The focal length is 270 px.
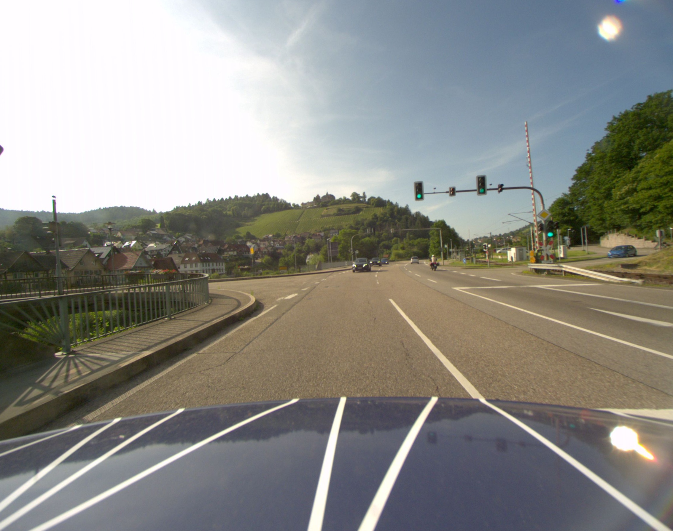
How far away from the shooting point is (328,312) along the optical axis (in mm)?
8522

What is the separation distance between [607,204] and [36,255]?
4933 inches

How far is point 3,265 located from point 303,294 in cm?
7552

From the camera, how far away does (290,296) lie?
42.0 feet

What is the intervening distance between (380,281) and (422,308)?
12576mm

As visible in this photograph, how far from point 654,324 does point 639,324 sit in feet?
1.17

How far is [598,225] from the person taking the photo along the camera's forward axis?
6760cm

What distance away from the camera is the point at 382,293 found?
14.3m

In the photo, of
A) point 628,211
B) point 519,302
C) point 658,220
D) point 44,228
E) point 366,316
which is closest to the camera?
point 366,316

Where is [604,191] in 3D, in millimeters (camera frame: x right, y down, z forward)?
(59774, -16482, 58141)

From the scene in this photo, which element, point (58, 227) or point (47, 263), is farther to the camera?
point (47, 263)

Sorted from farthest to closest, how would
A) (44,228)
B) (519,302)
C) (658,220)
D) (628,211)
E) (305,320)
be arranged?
(628,211) > (658,220) > (44,228) > (519,302) > (305,320)

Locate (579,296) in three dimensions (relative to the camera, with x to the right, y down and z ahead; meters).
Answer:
(10.26, 1.29, 11.10)

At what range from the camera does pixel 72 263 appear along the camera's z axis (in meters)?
67.5

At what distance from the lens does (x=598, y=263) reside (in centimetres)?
3177

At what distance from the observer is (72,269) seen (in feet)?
217

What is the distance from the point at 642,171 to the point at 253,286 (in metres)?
72.5

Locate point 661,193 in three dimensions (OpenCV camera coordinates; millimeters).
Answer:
(53546, -11780, 42702)

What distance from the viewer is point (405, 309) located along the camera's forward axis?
9769mm

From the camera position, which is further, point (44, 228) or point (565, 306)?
point (44, 228)

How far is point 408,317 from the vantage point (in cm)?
831

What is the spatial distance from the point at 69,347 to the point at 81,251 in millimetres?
88816

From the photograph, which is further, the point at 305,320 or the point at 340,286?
the point at 340,286
